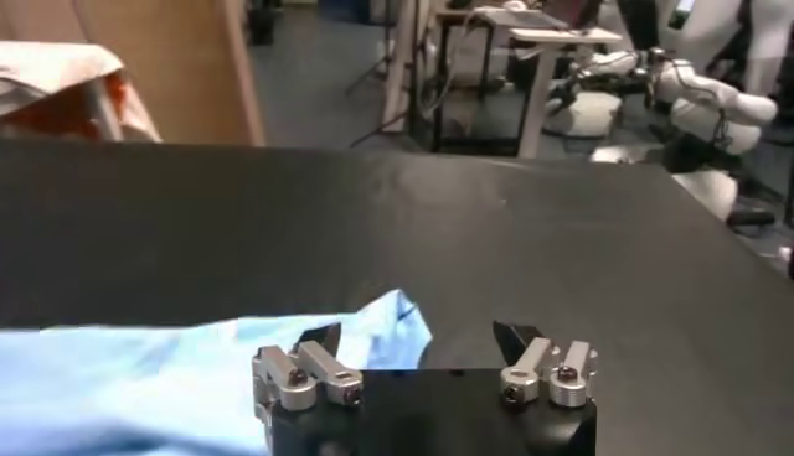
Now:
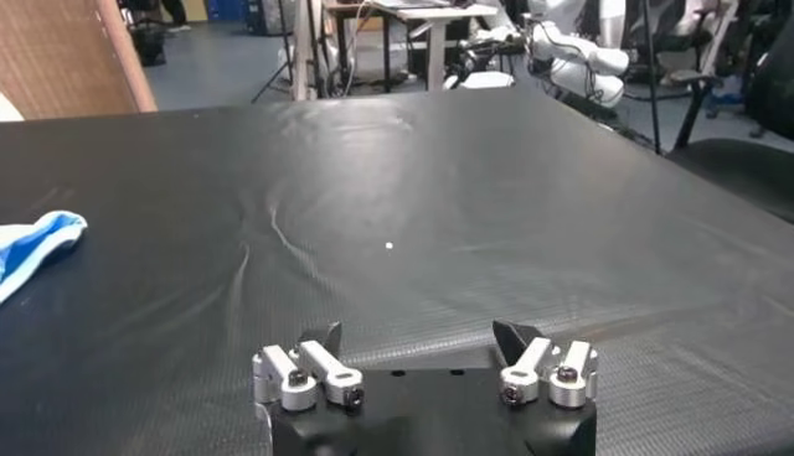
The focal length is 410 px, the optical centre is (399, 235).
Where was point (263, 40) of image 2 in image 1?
[366, 28]
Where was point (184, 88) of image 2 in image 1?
[285, 72]
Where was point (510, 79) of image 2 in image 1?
[619, 102]
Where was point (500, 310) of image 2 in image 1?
out of view
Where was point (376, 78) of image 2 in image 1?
[472, 83]
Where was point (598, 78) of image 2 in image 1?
[731, 125]
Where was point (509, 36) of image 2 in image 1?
[631, 72]
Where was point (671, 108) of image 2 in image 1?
out of view
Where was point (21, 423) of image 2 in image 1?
out of view
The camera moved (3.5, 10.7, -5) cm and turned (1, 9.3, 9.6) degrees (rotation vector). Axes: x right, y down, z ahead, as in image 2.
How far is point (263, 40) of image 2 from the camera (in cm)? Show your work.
In image 1: (366, 28)
Lens distortion: small
Without the rotation = (366, 28) rotated by (-1, -9.3, -9.6) degrees = (264, 44)
Parallax in y = 44 - 40 = 4 px, too small to triangulate
Estimated depth ~ 519.7 cm
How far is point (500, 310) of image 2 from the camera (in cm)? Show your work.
In image 1: out of view, so can't triangulate
Estimated depth ~ 26.0 cm
